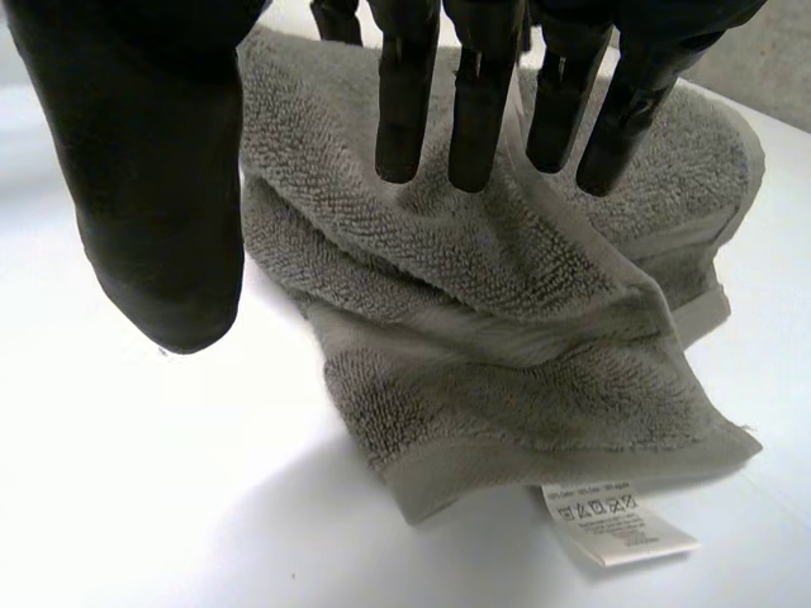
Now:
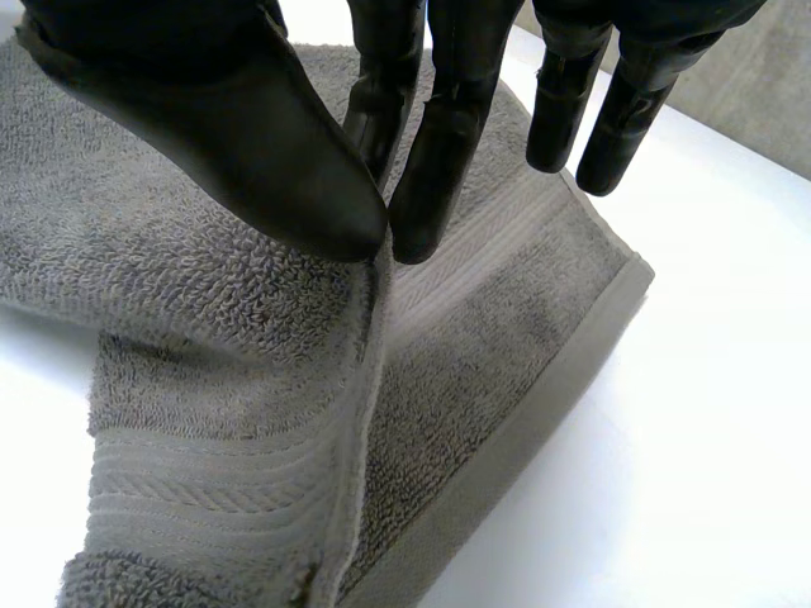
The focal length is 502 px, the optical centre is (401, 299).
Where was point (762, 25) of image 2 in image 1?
out of view
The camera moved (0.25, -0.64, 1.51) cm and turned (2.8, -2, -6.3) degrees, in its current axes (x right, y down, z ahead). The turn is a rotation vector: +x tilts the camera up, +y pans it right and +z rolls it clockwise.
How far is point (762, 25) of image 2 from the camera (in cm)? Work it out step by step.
Match in image 1: out of view, so can't triangulate
Depth ≈ 58.3 cm
